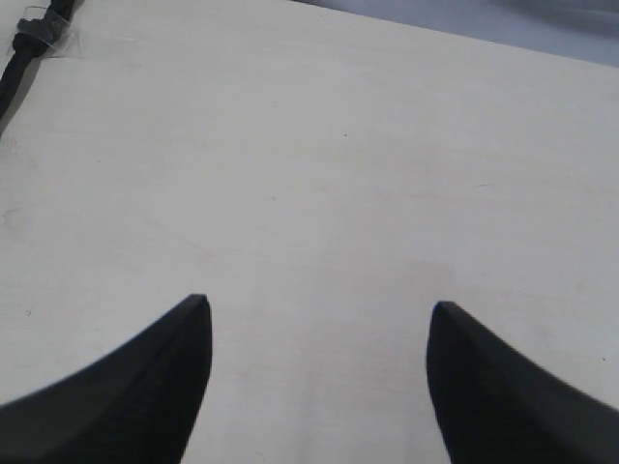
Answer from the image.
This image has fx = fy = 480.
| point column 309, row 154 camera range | 419mm |
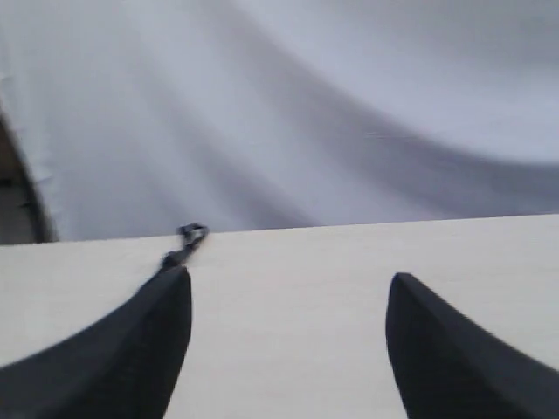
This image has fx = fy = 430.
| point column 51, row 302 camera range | 629mm |
